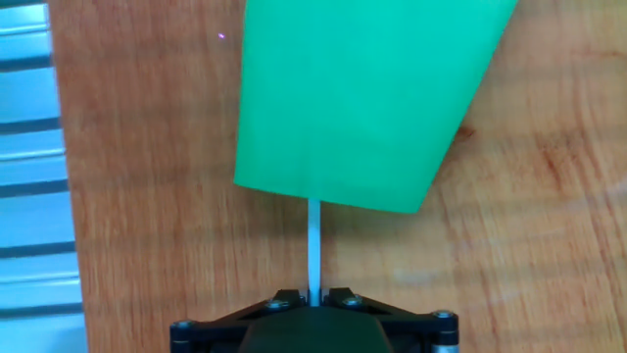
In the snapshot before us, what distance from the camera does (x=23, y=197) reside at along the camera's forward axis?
0.930 ft

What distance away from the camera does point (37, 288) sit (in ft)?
0.94

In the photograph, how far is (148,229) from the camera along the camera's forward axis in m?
0.28

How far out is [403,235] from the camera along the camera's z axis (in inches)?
10.93

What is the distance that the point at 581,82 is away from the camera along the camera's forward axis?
27.1 centimetres

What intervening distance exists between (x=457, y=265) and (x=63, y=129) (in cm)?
26.2

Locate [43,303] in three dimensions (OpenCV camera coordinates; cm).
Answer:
(-17.6, 7.8, 28.6)

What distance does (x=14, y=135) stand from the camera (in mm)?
282

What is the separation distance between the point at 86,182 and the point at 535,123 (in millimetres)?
282

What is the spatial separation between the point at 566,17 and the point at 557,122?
6.4 centimetres

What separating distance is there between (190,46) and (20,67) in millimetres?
110

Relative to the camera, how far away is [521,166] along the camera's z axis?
0.899ft

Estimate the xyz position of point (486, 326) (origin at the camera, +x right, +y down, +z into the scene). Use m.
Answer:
(0.106, 0.090, 0.278)

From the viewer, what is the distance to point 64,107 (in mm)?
280

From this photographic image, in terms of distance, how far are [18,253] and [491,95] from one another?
31.5 cm

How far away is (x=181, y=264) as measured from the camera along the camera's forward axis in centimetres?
28.2

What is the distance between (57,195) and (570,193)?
0.32 m

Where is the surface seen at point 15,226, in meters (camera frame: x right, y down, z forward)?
(-0.194, 0.028, 0.284)
